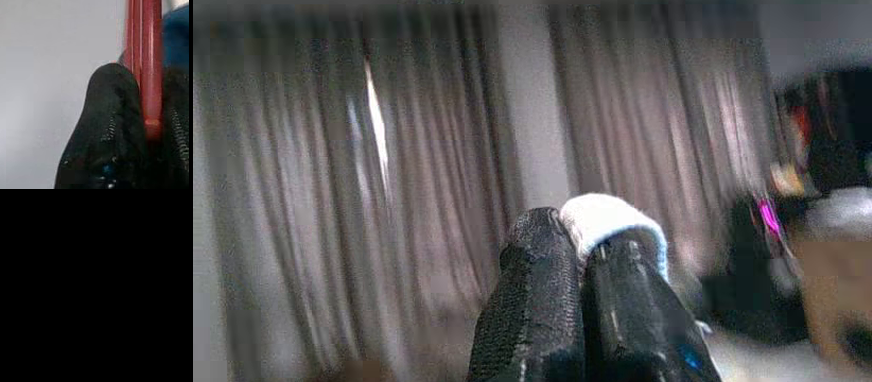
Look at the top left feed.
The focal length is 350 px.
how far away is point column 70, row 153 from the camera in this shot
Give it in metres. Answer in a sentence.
Point column 70, row 153 is at a depth of 0.066 m.
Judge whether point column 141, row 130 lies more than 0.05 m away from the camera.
Yes.
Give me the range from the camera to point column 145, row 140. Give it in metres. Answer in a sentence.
Judging by eye, point column 145, row 140 is 0.069 m from the camera.
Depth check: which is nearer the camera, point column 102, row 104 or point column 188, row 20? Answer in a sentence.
The nearer to the camera, of point column 102, row 104 and point column 188, row 20, is point column 102, row 104.
